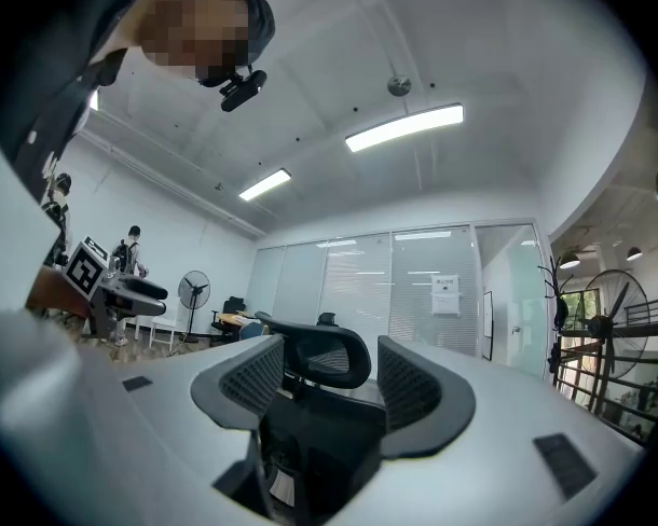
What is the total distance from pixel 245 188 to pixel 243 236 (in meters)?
1.203

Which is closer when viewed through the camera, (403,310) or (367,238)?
(403,310)

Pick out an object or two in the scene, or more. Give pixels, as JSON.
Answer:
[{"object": "chair", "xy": [312, 420]}]

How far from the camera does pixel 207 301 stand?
2961 mm

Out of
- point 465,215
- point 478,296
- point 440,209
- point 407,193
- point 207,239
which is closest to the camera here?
point 478,296

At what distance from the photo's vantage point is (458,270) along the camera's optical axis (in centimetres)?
166.6

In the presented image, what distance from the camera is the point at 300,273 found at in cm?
295.2

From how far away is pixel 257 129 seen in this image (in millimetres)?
2158

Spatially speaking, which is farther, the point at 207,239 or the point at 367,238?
the point at 207,239

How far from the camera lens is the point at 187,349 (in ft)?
6.648

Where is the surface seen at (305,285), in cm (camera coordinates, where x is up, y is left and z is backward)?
(-38.6, 40.4, -280.1)

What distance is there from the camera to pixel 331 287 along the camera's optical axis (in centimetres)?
252.5

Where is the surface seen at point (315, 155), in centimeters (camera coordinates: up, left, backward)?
(191.3, 24.1, -257.7)

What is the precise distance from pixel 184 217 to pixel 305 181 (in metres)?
2.709

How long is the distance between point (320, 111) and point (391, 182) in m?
1.590

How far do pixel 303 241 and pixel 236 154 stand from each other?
226.4 centimetres

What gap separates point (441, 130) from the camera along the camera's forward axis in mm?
1542

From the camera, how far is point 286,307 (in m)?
2.867
